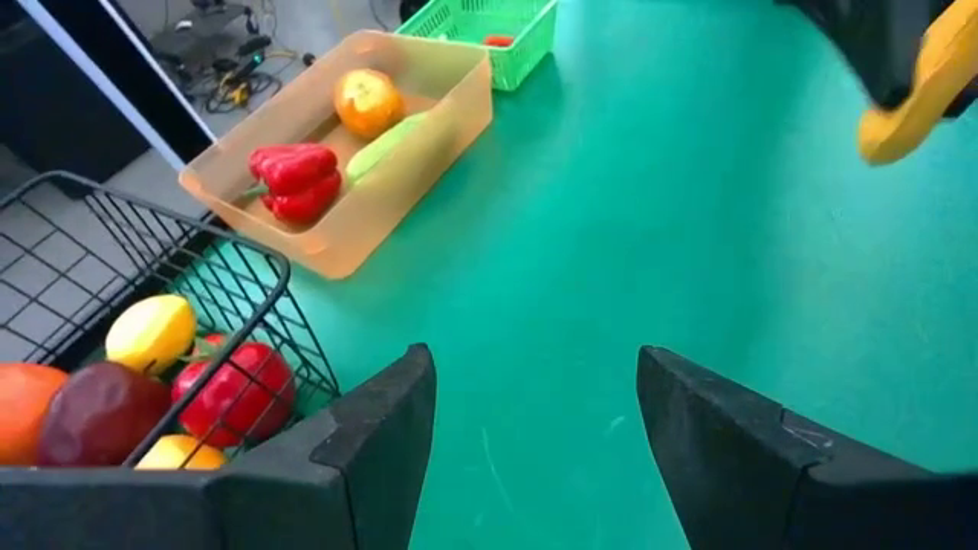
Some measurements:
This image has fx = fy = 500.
Distance from the fingertips to the orange fruit seen at column 32, row 382: 398 mm.
